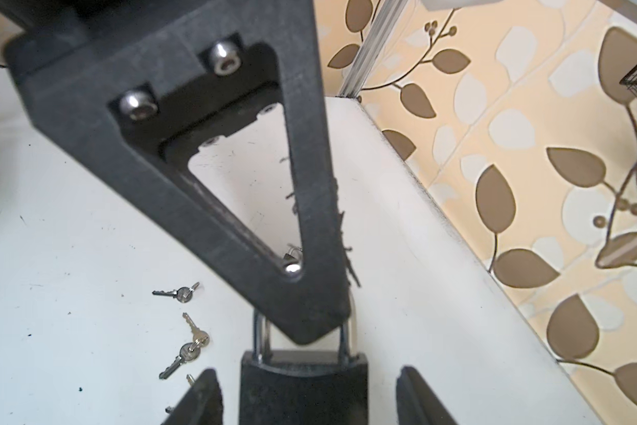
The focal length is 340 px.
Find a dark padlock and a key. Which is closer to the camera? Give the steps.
Dark padlock: pixel (303, 389), depth ≈ 8.0 cm
Key: pixel (191, 349), depth ≈ 33.7 cm
Depths: 8.0 < 33.7
Answer: dark padlock
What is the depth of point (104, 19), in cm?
7.0
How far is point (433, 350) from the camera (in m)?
0.461
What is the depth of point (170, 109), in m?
0.079
